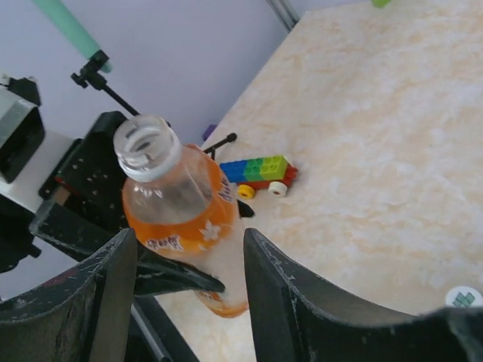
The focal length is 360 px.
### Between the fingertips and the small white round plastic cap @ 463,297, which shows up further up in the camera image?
the fingertips

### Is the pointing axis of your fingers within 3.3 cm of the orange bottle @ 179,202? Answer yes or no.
yes

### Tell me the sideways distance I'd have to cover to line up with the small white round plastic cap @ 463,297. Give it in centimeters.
right 24.2 cm

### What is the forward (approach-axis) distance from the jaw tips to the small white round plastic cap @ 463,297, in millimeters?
around 48 mm

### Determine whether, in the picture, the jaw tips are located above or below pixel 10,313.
above

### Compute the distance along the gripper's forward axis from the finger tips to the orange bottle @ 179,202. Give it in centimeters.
around 3.0 cm

